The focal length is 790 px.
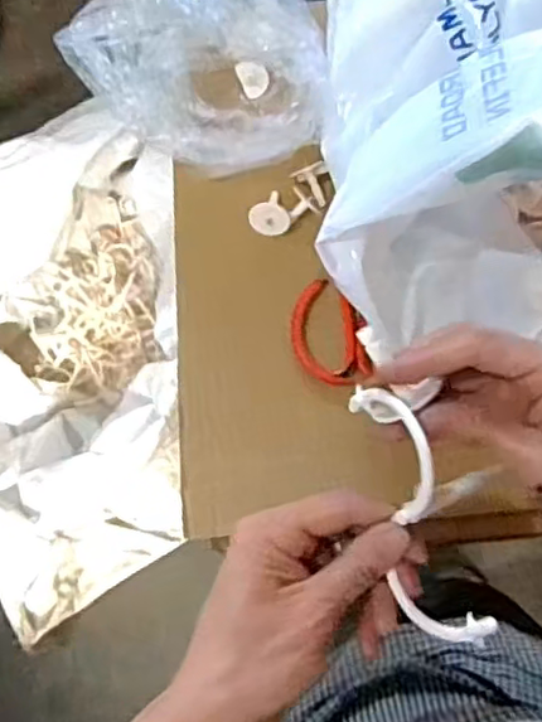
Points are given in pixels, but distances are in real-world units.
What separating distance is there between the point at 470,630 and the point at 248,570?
94mm

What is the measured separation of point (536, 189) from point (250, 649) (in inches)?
17.96

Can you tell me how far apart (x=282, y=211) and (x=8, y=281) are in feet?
2.68

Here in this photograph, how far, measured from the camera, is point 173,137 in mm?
638

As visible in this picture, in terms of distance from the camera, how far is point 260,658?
342 mm

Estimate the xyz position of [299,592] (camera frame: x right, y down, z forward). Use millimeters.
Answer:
(13, 95, 344)

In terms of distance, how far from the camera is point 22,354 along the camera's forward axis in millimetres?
1321

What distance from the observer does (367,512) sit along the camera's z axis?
351 mm

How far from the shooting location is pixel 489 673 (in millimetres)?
450

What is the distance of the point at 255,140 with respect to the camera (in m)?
0.63

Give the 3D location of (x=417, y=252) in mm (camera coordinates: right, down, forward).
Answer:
(114, -85, 596)

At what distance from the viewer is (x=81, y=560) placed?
129.5 cm

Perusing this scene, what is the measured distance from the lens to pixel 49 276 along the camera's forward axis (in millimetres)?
1357

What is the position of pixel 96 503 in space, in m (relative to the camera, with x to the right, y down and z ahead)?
(-0.269, 0.215, 1.292)

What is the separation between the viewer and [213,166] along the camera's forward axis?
0.65m
